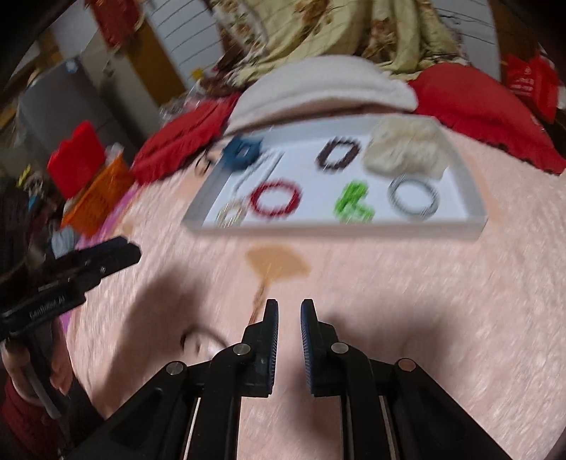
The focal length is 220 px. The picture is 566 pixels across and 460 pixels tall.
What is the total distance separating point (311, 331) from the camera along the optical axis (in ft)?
0.302

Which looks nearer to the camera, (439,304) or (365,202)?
(439,304)

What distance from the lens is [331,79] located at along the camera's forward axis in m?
0.304

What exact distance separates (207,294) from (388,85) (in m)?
0.436

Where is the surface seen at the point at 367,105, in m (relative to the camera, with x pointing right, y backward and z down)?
(0.166, -0.346, -0.293)

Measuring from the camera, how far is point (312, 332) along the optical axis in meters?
0.091

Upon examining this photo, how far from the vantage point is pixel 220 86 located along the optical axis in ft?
2.410

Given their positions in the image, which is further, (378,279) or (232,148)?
(232,148)

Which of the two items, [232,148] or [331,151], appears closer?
[331,151]

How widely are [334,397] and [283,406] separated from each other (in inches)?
1.54

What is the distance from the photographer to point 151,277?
0.881 feet

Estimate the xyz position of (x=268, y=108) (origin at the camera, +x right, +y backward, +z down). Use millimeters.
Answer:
(-34, -375, -290)

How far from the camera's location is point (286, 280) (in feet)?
0.655

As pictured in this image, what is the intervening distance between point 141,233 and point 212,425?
1.347 ft

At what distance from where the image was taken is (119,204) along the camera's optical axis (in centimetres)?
53.9

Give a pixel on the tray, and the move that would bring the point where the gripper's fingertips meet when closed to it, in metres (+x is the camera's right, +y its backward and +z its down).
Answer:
[336, 228], offset (0.044, -0.059, -0.057)

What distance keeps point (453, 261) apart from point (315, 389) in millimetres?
169

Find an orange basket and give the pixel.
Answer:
(96,198)

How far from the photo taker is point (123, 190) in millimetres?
570
